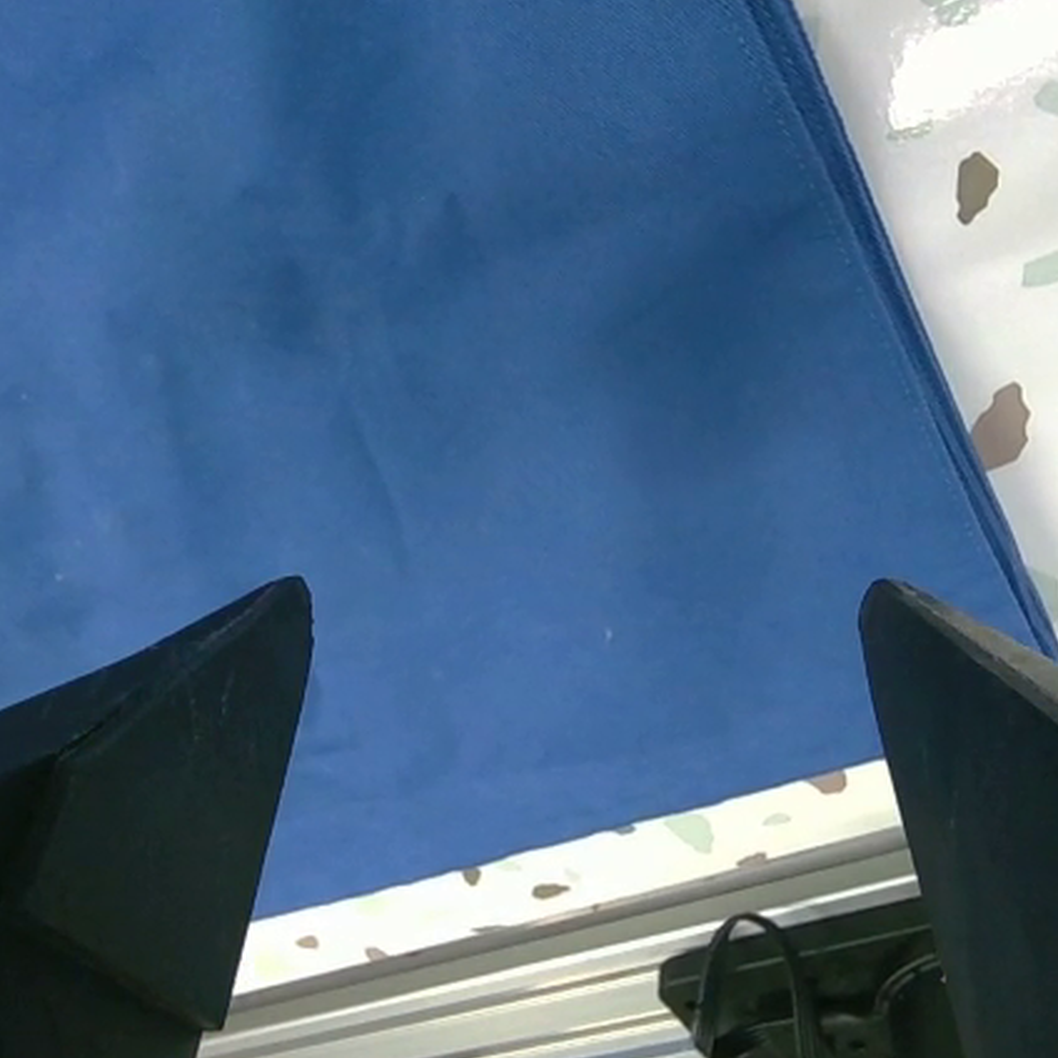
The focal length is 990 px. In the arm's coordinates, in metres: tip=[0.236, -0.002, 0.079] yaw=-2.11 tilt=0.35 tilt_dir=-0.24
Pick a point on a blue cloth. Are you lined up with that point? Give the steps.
Blue cloth: pixel (383, 235)
Going straight down, the gripper lands at: (620, 412)
Gap right in the image: about -0.045 m
Gap up in the image: about 0.037 m
Image right, in the arm's axes = (cos(yaw), sin(yaw)) = (cos(-2.11), sin(-2.11)) = (-0.513, -0.858)
Image up, in the arm's axes = (-sin(yaw), cos(yaw)) = (0.858, -0.513)
Move = gap right * image right + gap up * image up = -0.045 * (-0.513, -0.858) + 0.037 * (0.858, -0.513) = (0.055, 0.020) m
Goal = tip + move = (0.236, -0.002) + (0.055, 0.020) = (0.291, 0.018) m
Distance to move = sqrt(0.055^2 + 0.020^2) = 0.059 m
Lined up (within 0.02 m)? 0.059 >= 0.02, so no
